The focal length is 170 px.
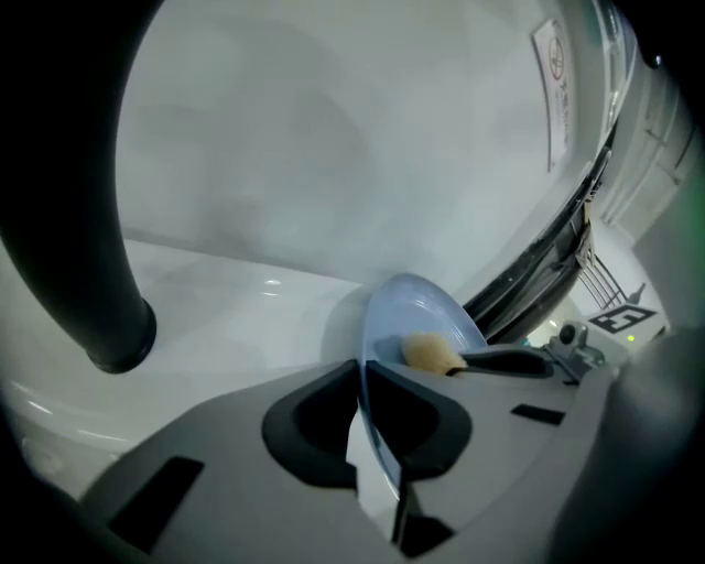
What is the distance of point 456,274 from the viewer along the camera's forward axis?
304 mm

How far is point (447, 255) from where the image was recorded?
23.8 cm

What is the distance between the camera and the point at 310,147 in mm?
83

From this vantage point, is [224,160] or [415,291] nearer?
[224,160]

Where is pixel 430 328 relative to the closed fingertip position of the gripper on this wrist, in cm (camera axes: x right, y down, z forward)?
(8.2, 0.1, 7.0)

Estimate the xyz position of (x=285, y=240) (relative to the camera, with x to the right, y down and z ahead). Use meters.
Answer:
(-0.055, -0.034, 0.128)

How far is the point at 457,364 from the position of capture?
0.12 meters

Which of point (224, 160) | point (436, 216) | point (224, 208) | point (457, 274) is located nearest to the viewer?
point (224, 160)

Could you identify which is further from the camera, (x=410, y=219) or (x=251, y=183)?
(x=410, y=219)

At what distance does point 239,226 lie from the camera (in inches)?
4.00

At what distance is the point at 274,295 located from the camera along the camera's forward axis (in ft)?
0.39

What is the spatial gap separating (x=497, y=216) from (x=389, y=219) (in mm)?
207

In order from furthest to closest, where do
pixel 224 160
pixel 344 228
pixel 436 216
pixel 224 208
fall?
1. pixel 436 216
2. pixel 344 228
3. pixel 224 208
4. pixel 224 160

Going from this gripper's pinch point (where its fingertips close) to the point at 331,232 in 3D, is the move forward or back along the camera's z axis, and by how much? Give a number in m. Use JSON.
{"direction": "forward", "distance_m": 0.029}

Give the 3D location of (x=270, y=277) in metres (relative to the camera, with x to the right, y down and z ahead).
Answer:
(-0.064, -0.004, 0.120)

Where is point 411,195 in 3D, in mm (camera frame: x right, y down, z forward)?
(53, -79, 137)

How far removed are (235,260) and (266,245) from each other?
27 mm

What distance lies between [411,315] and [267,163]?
7.12 inches

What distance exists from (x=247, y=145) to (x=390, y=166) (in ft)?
0.32

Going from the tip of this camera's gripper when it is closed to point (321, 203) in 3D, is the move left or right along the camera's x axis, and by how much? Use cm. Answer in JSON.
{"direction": "left", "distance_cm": 3.2}

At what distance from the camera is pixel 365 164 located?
0.10 m

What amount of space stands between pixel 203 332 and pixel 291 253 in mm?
90

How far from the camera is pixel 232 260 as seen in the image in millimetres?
106

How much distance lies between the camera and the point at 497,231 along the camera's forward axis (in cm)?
23.9

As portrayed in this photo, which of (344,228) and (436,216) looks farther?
(436,216)

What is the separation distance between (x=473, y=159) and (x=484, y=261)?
0.875 feet

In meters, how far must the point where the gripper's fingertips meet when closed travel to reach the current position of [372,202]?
0.12
